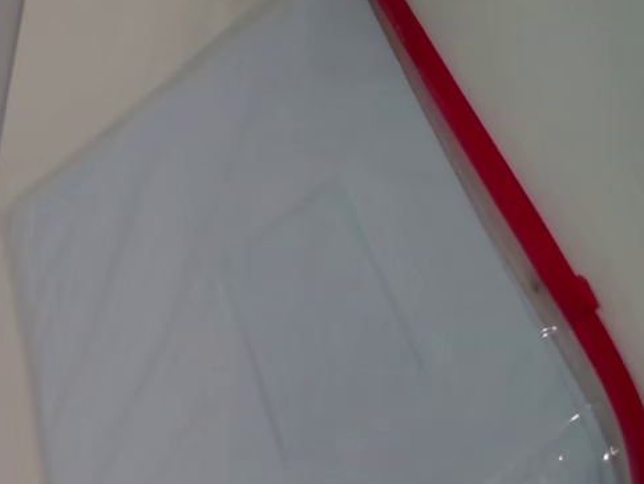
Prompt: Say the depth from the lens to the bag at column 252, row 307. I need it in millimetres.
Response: It's about 312 mm away.

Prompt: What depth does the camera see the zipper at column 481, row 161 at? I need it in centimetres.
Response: Roughly 28 cm.

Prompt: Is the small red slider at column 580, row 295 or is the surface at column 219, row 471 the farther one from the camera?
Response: The surface at column 219, row 471 is deeper.

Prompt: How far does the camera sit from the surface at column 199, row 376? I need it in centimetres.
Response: About 32 cm from the camera.

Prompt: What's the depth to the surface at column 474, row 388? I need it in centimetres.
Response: About 25 cm.

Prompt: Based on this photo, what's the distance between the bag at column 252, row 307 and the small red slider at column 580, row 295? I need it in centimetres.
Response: I get 13 cm.

